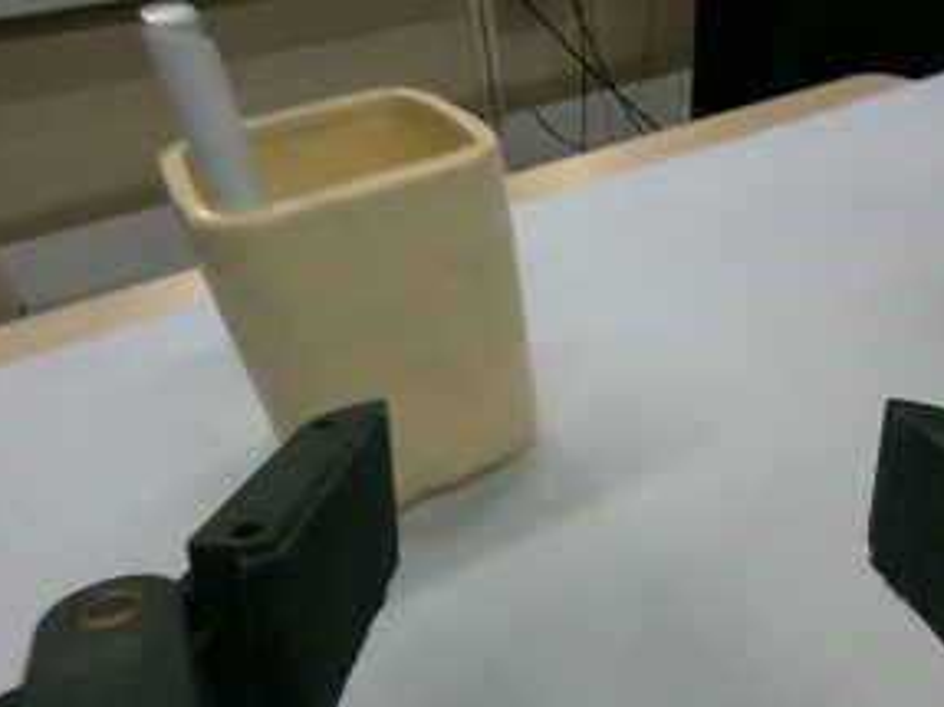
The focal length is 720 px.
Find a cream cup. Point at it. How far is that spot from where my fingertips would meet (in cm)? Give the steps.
Where the fingertips would meet: at (635, 442), depth ≈ 11.4 cm
Cream cup: at (373, 281), depth ≈ 18.4 cm
Forward = object depth - fingertip depth = 18.4 - 11.4 = 7.0 cm
Right of the fingertips ≈ -6.1 cm
Down from the fingertips ≈ -3.7 cm
Total distance = √(forward² + right² + down²) = √(7.0² + (-6.1)² + (-3.7)²) = 10.0 cm
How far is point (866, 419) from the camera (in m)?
0.258
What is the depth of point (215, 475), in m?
0.262
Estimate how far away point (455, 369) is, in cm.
21.1
